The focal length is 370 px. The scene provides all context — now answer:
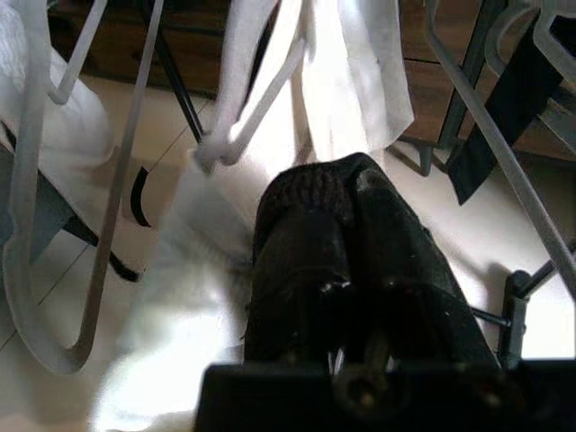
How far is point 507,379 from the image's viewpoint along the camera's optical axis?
56mm

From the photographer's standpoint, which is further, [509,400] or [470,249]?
[470,249]

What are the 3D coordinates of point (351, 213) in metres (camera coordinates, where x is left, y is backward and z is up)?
(-0.012, -0.067, 0.000)

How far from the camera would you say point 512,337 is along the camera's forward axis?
2.204ft

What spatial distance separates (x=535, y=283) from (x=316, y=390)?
0.808 metres

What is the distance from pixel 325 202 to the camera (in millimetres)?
67

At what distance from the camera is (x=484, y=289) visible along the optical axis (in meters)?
0.756

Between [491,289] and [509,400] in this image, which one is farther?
[491,289]

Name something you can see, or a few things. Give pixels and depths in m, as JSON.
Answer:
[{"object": "black cloth", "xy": [307, 187], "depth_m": 0.070}]

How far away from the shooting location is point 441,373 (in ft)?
0.189

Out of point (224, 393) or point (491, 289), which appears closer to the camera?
point (224, 393)

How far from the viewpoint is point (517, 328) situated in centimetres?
67.8

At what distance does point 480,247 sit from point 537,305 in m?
0.157

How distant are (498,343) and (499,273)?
155 millimetres

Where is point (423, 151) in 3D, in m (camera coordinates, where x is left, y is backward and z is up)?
(-0.354, -0.938, 0.155)

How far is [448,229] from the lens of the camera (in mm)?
844

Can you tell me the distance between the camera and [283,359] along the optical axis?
65 millimetres
